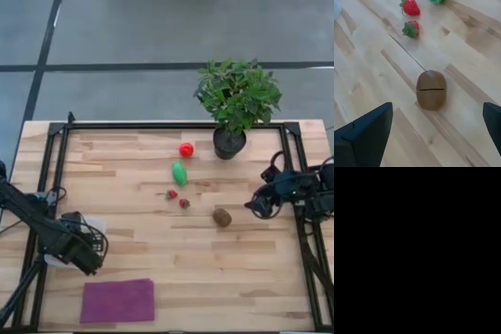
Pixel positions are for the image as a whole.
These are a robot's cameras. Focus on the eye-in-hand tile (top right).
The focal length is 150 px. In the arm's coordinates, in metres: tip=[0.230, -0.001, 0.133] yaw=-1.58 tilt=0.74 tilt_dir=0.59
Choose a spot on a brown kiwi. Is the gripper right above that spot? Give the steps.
Brown kiwi: pixel (431, 89)
Going straight down, the gripper lands at: (476, 113)
Offset right in the picture ~ -0.057 m
Offset up in the picture ~ 0.034 m
Picture right, in the arm's axes = (cos(yaw), sin(yaw)) = (cos(-1.58), sin(-1.58)) = (-0.009, -1.000)
Picture up, in the arm's axes = (-sin(yaw), cos(yaw)) = (1.000, -0.009)
Move = offset right * picture right + offset up * picture up = -0.057 * (-0.009, -1.000) + 0.034 * (1.000, -0.009) = (0.035, 0.057) m
Goal = tip + move = (0.230, -0.001) + (0.035, 0.057) = (0.265, 0.056) m
Distance to move = sqrt(0.035**2 + 0.057**2) = 0.067 m
Lined up (within 0.02 m)? 0.067 >= 0.02, so no
